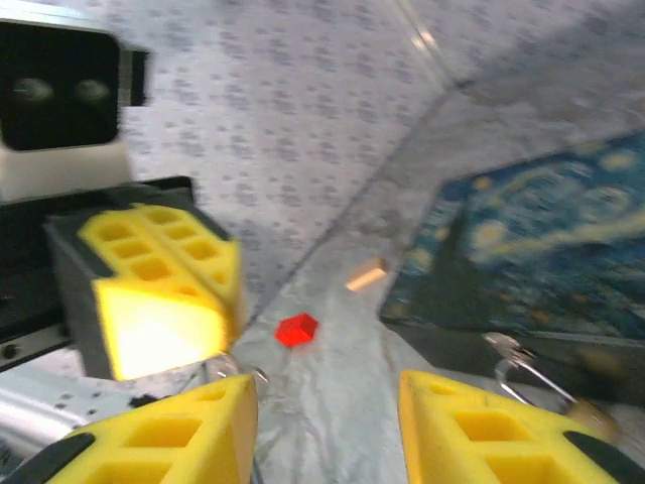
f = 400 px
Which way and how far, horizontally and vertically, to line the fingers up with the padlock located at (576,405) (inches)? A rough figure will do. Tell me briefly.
That's 7 in right and 5 in down.

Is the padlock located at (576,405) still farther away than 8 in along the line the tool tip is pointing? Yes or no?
no

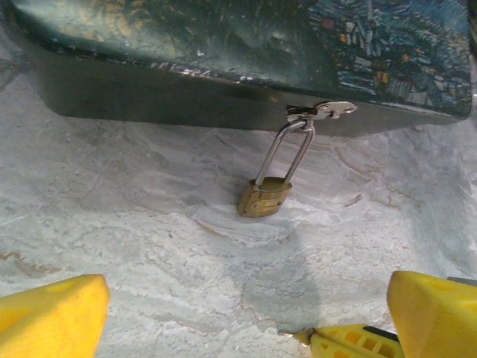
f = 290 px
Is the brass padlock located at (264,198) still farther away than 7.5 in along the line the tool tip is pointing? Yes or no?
no

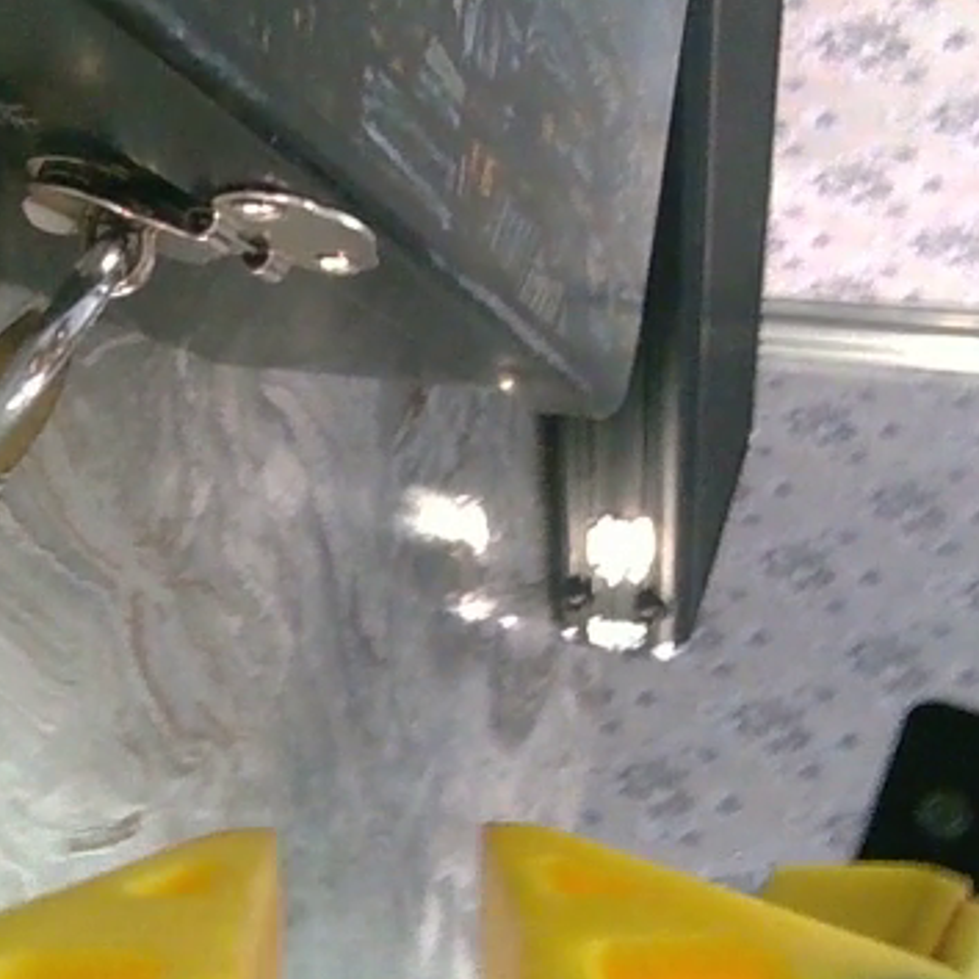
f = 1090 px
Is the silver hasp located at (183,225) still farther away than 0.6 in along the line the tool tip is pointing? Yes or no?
yes

